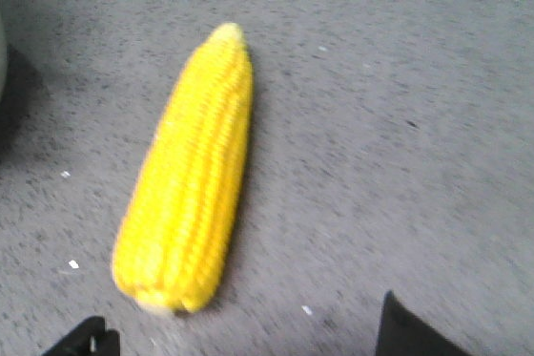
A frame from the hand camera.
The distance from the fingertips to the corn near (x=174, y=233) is 10.4 cm.
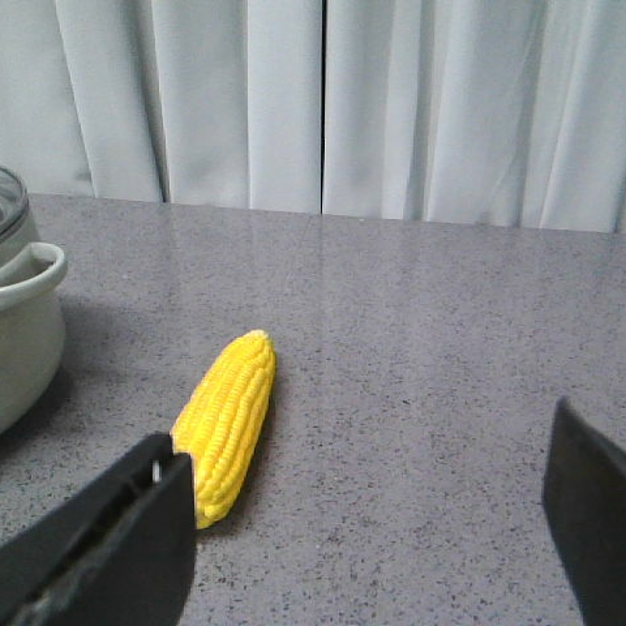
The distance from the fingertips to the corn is 27.4 cm.
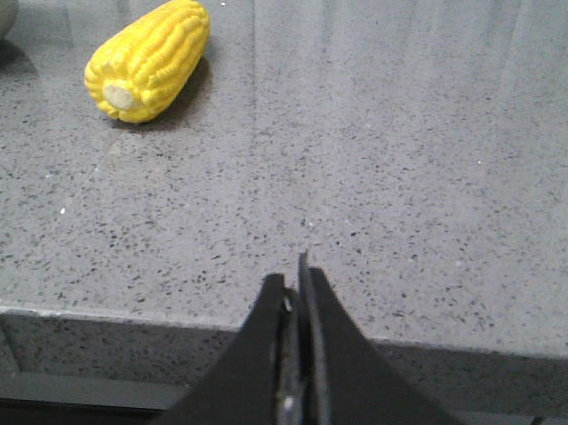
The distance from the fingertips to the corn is 20.1 cm.
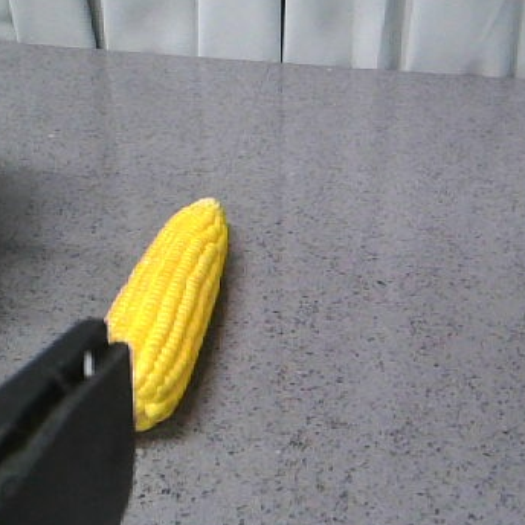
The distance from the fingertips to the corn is 27.3 cm.
